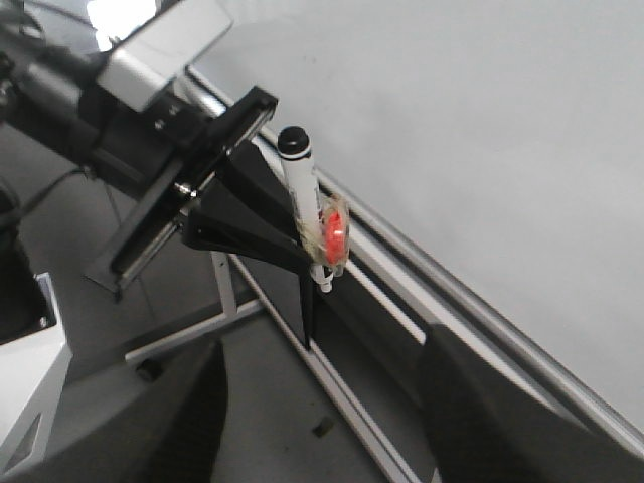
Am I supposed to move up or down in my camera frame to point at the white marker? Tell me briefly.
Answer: Direction: up.
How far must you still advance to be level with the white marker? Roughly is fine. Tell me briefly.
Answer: Looks like 10 centimetres.
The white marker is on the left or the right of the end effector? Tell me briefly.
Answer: Hmm, left.
